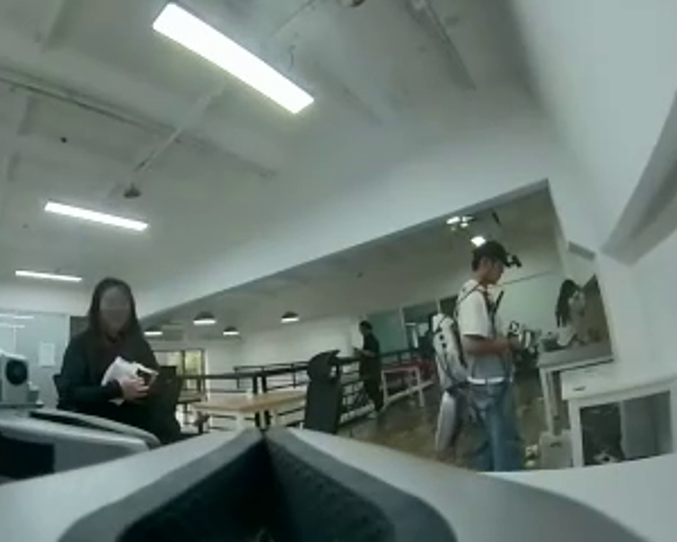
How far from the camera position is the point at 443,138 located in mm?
2938

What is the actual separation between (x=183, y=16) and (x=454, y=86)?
240.0 cm

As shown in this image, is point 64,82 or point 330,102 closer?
point 64,82

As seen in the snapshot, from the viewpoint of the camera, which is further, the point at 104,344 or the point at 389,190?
the point at 389,190

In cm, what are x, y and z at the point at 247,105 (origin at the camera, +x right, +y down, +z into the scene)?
(-83.0, -160.4, 297.0)

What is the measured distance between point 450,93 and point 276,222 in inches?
91.83

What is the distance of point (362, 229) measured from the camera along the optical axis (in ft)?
10.98

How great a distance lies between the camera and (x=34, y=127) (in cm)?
252.5

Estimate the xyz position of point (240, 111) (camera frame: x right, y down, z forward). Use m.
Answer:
(-0.923, -1.583, 3.056)

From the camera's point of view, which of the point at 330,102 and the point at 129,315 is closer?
the point at 129,315

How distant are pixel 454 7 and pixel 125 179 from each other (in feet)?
13.74

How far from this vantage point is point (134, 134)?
3.10 m

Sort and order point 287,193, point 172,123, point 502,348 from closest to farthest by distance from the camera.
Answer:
1. point 502,348
2. point 172,123
3. point 287,193

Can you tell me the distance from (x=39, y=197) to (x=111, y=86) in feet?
9.89

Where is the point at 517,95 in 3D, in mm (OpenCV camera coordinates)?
(1524, -1402, 2560)

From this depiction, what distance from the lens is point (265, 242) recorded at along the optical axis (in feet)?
13.39

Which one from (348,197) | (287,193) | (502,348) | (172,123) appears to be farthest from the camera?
(287,193)

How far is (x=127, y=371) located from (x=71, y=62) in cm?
250.6

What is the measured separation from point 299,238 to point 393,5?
2.44 metres

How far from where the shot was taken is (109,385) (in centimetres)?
115.6

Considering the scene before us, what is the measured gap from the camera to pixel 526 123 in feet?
8.27

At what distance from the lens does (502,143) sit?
2.64m

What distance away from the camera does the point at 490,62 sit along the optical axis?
2.44m
